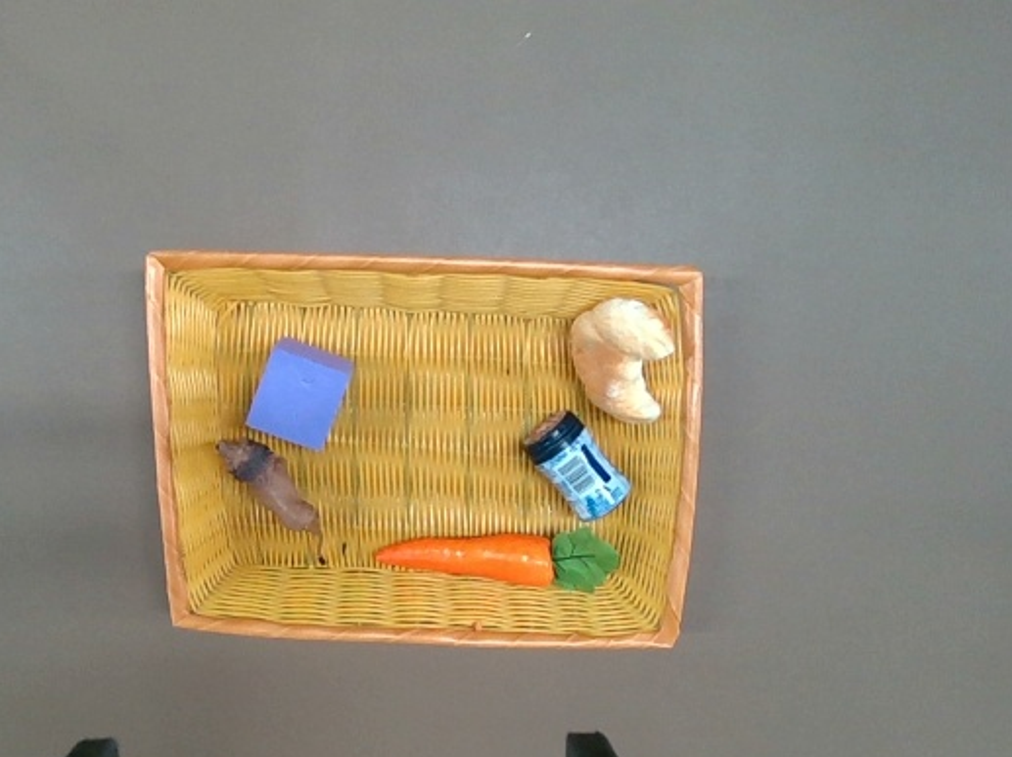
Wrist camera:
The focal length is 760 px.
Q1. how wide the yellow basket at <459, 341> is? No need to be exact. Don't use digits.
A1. eleven inches

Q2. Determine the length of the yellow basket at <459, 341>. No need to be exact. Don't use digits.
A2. sixteen inches

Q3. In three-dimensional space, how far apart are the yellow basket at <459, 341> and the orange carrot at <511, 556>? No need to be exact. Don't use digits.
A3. seven inches

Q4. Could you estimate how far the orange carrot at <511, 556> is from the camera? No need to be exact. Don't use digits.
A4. twenty-four inches

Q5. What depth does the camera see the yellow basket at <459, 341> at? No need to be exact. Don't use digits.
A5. twenty-three inches

